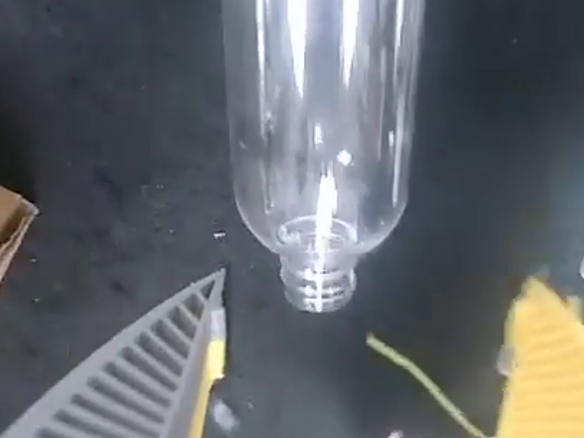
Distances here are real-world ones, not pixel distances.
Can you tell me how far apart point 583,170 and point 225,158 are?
0.100 m

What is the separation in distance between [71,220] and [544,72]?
0.138 m

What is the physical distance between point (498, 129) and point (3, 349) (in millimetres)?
166

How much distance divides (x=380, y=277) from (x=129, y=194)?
0.078 metres

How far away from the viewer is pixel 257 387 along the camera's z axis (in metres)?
0.217

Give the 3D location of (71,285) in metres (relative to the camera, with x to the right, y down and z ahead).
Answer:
(-0.067, 0.020, 0.201)

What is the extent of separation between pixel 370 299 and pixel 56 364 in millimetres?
104

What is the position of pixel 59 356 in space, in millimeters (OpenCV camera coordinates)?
(-75, 44, 213)

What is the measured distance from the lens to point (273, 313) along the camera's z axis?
20.4 cm

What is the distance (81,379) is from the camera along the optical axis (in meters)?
0.096

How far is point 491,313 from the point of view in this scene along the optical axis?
20.3 centimetres

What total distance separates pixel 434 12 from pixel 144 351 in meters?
0.110

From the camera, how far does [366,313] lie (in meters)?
0.203

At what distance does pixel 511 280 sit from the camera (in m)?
0.197

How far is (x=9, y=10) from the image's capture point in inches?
6.54

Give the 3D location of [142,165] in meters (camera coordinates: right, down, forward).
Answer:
(-0.042, -0.015, 0.184)

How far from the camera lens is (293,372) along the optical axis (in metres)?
0.214

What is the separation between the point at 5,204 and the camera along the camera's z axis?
17.8 cm
